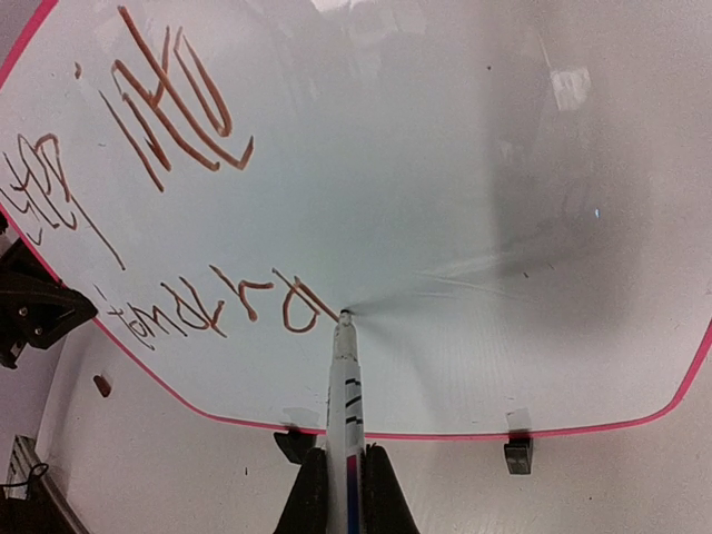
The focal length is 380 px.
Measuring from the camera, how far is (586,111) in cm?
7.6

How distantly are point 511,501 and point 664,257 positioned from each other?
17.5cm

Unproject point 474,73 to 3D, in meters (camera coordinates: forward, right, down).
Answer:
(0.079, 0.030, -0.045)

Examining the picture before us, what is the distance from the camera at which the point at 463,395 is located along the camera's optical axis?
0.174 meters

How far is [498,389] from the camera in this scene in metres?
0.164

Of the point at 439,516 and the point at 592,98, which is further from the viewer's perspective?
the point at 439,516

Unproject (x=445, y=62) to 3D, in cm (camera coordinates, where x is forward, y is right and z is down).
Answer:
(7.9, 2.3, -4.8)

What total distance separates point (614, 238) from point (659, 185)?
0.073 ft

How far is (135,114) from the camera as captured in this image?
107 millimetres

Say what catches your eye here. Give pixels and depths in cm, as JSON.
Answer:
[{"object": "marker", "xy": [344, 378], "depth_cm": 11.5}]

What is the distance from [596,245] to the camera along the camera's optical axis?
10.0 centimetres

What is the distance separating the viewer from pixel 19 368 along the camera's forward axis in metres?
0.474

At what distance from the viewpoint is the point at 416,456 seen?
0.232m

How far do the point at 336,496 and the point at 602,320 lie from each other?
4.38 inches

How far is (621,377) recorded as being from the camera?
5.46 inches

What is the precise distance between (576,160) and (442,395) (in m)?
0.130

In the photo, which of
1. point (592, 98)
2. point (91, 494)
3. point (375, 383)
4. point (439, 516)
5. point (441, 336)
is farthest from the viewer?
point (91, 494)

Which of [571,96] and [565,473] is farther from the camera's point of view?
[565,473]
